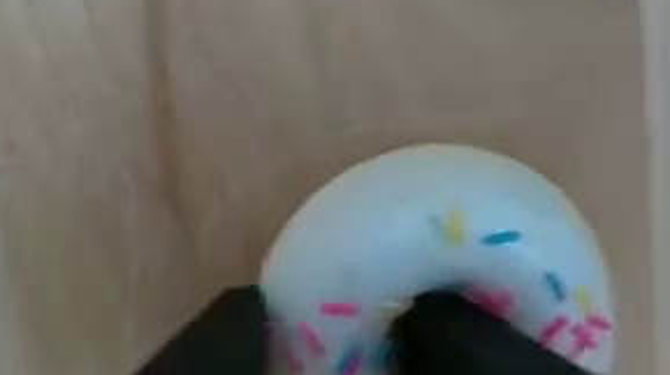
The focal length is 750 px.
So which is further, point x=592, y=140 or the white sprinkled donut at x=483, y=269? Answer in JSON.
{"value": "point x=592, y=140"}
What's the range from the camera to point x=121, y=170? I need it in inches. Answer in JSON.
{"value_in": 4}
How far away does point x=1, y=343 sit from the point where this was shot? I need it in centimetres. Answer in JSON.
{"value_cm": 11}
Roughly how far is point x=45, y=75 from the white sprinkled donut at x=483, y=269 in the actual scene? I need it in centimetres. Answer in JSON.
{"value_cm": 7}
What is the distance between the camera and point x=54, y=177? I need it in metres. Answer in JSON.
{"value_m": 0.11}
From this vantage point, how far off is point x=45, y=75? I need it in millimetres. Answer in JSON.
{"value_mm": 107}
